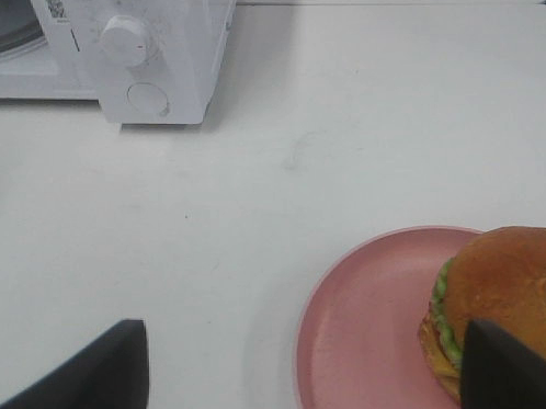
how much to move the arm left or right and up or down so it lines up with the pink plate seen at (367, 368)
Give it in inches.
Answer: 1.8 inches to the right; 6.1 inches down
In order to align with the burger, should the arm translate left or right?
Answer: right
How far forward of the tool tip is the burger, along the tool axis in inches?
Answer: 5.7 inches
If the hand keeps moving straight where it points, how far until the fingertips are level with the pink plate in inches?
Answer: 8.0 inches
